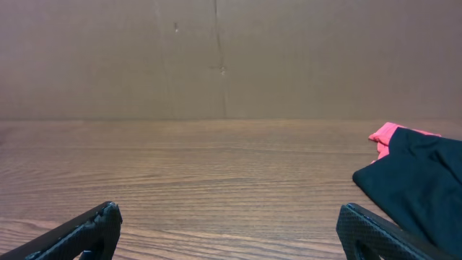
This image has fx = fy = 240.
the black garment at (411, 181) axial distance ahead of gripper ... 20.8 cm
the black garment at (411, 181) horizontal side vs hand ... right
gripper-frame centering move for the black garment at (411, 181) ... right 26.7 cm, down 14.0 cm
